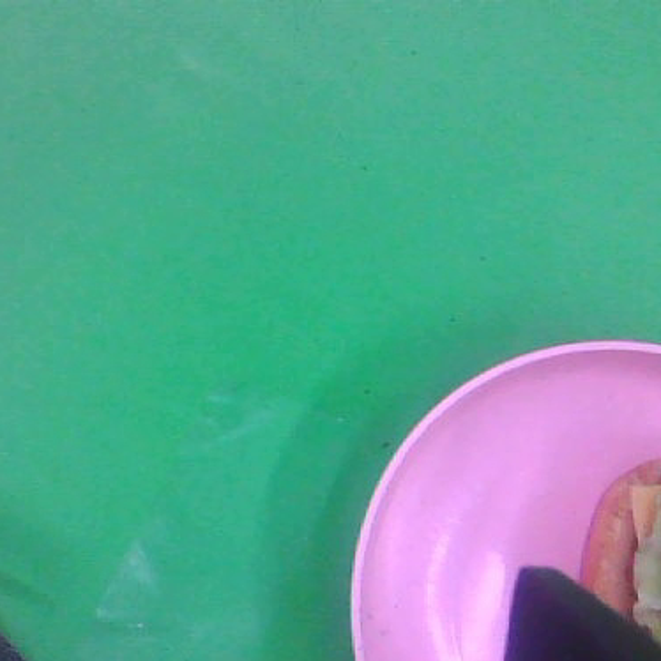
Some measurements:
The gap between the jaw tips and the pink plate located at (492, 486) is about 24.3 cm.
